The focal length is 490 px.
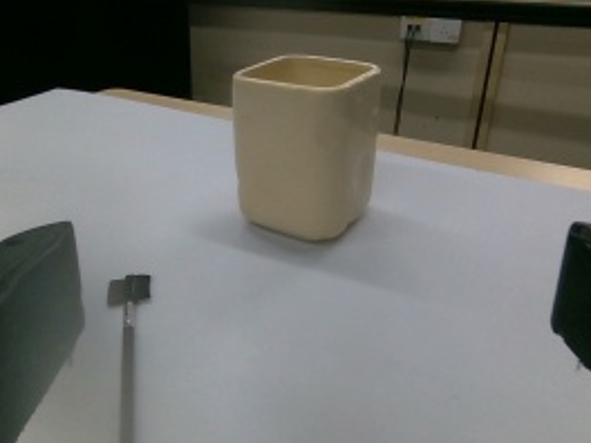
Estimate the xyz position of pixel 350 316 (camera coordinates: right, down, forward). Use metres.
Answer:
(0.030, 0.053, 0.278)

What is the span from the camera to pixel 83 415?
218 millimetres

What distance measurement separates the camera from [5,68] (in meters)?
1.005

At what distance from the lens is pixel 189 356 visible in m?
0.249

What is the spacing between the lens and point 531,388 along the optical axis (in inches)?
9.30

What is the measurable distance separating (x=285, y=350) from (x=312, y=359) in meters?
0.015

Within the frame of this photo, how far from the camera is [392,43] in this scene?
1468 millimetres

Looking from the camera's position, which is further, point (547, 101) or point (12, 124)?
point (547, 101)

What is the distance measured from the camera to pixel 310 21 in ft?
5.085

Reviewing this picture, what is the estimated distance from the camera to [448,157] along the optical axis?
527 mm

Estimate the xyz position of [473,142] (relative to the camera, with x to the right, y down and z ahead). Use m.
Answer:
(0.549, -0.247, 1.523)

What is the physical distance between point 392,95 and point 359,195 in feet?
4.203

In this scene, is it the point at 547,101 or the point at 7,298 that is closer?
the point at 7,298

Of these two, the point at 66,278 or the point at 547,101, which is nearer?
the point at 66,278

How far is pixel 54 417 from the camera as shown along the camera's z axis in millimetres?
216

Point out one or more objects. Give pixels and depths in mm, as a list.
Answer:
- black brush (128,374): 238 mm
- cup (307,146): 299 mm

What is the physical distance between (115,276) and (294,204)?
0.125 metres

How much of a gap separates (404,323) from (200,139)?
323mm
